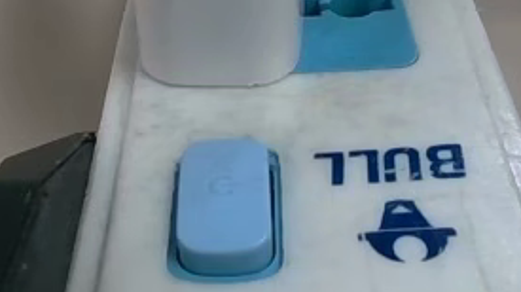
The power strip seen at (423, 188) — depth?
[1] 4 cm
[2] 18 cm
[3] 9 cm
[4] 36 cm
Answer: [3] 9 cm
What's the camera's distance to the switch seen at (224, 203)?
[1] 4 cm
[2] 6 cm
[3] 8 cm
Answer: [3] 8 cm
